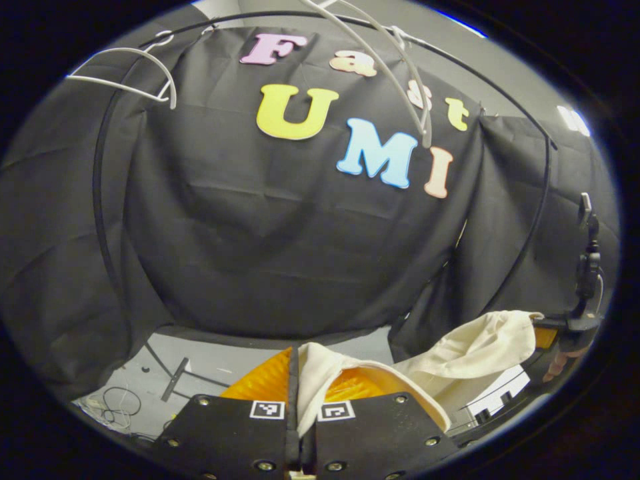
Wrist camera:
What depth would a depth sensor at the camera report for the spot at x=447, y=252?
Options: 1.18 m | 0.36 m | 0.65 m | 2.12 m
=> 1.18 m
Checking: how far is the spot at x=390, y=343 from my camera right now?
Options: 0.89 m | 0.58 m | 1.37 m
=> 1.37 m
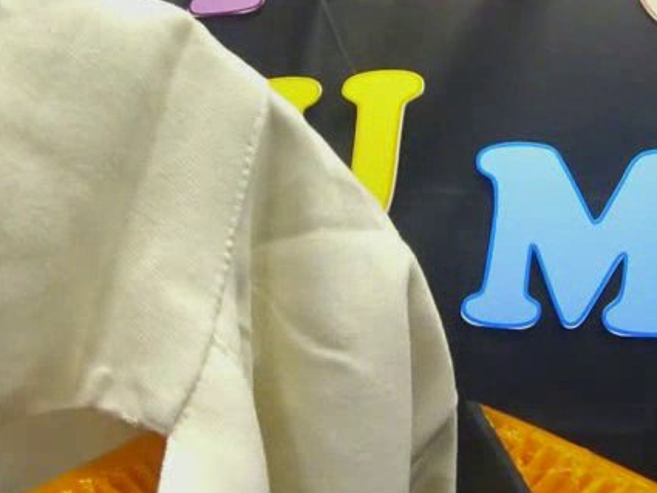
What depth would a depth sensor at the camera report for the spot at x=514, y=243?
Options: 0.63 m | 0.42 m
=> 0.63 m
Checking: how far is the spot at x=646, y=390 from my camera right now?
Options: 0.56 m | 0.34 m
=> 0.56 m
